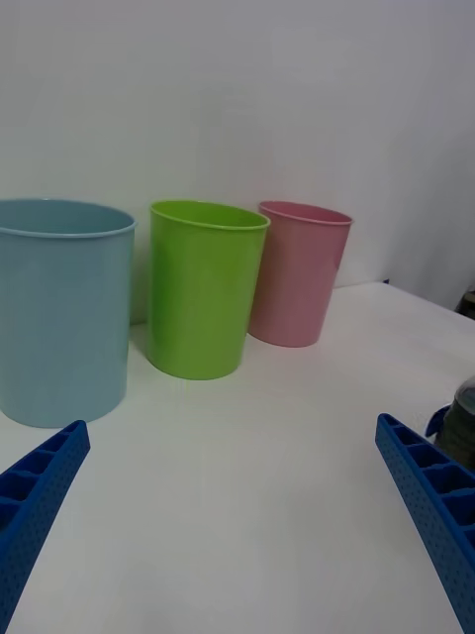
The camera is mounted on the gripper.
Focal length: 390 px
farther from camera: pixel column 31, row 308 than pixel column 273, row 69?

Nope.

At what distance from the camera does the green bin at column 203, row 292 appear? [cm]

Roughly 46.9 cm.

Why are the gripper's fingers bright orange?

They aren't orange; the gripper's fingers are blue.

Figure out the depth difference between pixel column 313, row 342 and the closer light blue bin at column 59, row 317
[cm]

Roughly 30.7 cm.

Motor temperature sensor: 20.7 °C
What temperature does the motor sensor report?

The motor temperature sensor reports 20.7 °C.

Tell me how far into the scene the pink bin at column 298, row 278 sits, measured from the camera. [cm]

Roughly 59.0 cm.

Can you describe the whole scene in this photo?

Three round, open-topped bins in light blue, green and pink stand in a row on a white surface in front of a pale wall. Blue gripper fingers reach in from the left and right edges. Part of a dark object shows at the right edge.

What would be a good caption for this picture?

Three pastel and bright bins lined up on a white table, seen from between a gripper's fingers.

